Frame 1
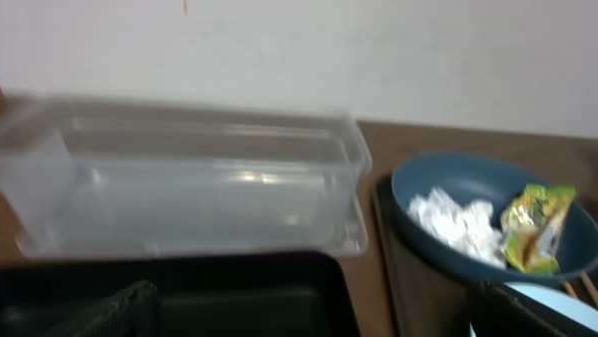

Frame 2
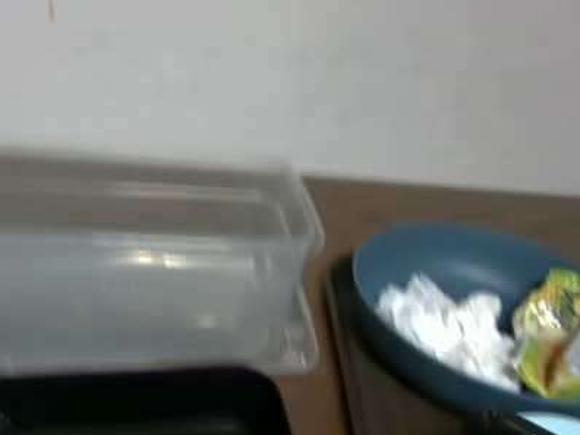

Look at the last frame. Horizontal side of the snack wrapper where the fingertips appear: left
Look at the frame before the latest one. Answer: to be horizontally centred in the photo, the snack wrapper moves left.
